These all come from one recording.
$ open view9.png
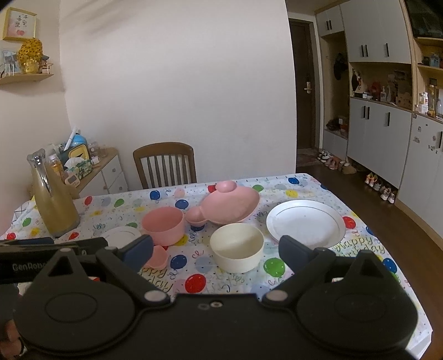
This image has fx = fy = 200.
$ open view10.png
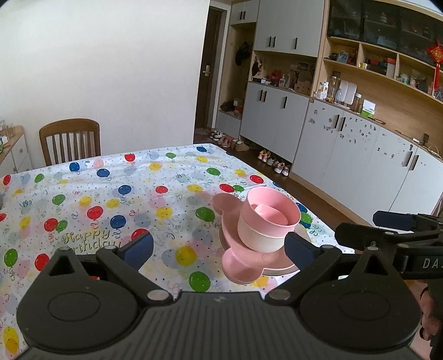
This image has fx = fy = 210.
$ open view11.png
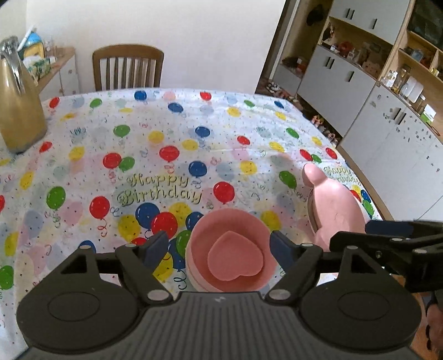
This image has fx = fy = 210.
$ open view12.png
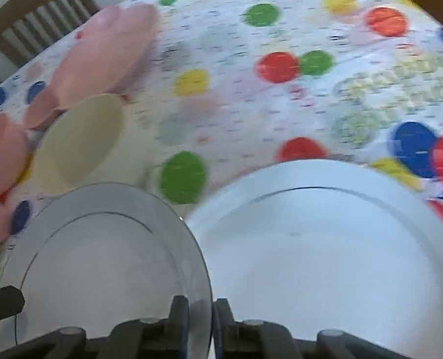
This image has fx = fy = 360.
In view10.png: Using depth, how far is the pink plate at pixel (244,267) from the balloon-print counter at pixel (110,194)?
41 centimeters
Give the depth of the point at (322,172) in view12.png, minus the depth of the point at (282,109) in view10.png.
-204 centimeters
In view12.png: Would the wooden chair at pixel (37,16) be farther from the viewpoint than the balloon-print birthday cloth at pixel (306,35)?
Yes
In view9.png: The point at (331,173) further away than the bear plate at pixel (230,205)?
Yes
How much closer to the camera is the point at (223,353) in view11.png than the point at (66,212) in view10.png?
38 centimeters
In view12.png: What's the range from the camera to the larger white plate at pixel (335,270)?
21 centimeters
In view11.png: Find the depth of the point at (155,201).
36 centimeters
